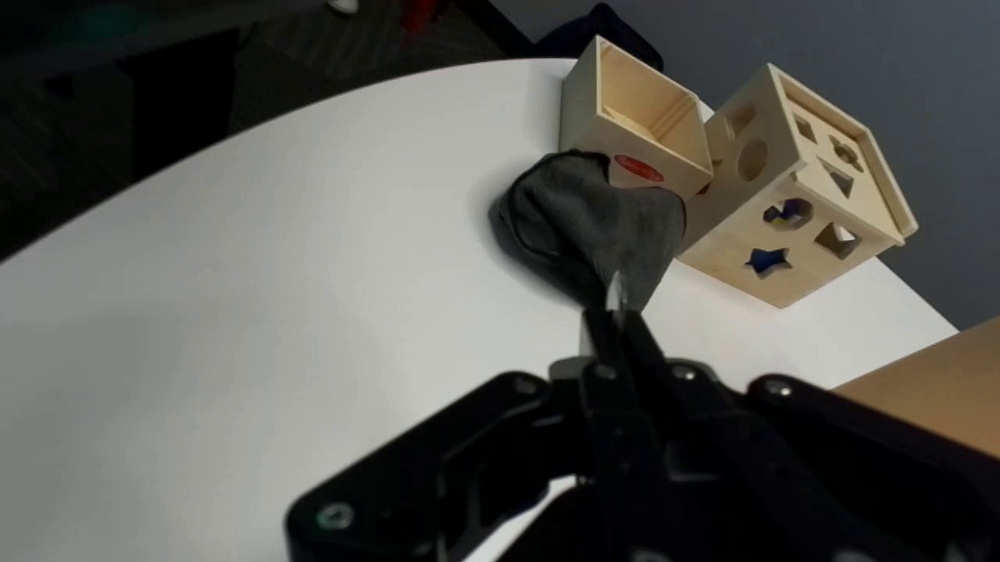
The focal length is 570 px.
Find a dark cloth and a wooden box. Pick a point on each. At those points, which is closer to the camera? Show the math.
Dark cloth: at (595, 229), depth ≈ 42.2 cm
Wooden box: at (800, 211), depth ≈ 48.3 cm
Depths: 42.2 < 48.3
Closer to the camera: dark cloth
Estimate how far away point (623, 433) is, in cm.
9.9
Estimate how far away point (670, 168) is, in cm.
51.6
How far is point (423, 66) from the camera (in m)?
1.746
